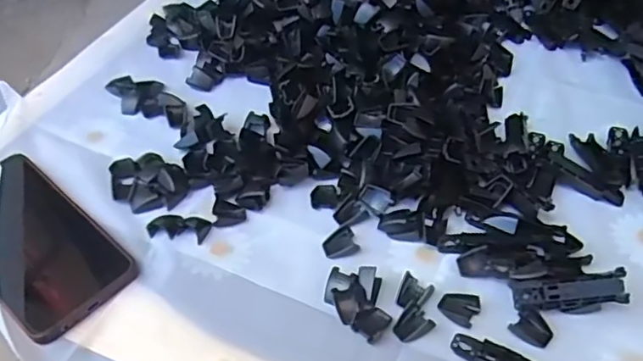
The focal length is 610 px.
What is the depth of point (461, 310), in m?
0.37
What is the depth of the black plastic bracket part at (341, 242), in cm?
42.0
